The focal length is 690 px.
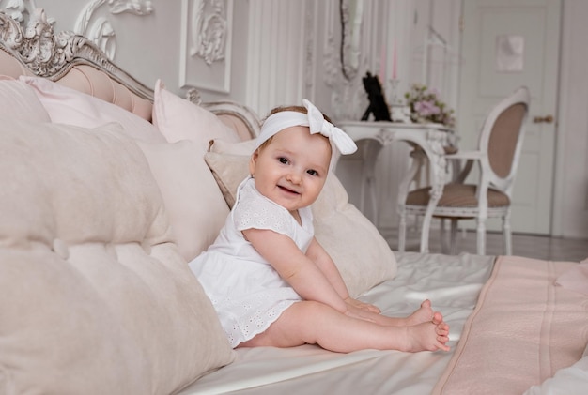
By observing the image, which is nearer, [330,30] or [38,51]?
[38,51]

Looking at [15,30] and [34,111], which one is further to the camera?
[15,30]

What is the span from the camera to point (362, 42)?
16.4ft

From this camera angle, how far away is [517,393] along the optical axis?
899 millimetres

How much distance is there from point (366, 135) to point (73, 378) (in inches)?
135

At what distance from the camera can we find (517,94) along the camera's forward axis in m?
4.14

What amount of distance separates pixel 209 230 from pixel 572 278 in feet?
3.03

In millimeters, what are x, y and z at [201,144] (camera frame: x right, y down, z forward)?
(-246, -140, 1846)

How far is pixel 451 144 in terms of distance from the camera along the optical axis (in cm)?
464

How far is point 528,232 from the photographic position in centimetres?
701

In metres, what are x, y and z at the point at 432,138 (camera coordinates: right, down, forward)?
(0.78, -0.33, 3.90)

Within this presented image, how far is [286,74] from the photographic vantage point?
3389 millimetres

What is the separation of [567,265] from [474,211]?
79.5 inches

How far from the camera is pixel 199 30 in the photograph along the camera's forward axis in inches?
105

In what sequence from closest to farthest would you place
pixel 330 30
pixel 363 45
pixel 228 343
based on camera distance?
pixel 228 343 < pixel 330 30 < pixel 363 45

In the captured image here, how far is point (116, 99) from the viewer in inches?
74.1

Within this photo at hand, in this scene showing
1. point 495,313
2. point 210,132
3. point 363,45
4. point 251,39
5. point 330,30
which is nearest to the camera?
point 495,313

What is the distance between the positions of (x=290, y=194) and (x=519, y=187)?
19.7 feet

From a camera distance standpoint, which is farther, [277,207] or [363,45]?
[363,45]

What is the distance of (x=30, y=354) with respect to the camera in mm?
686

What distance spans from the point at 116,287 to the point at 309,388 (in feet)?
0.98

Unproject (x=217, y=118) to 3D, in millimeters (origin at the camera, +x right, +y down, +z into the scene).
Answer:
(-233, -240, 2113)

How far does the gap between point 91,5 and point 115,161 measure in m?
1.19
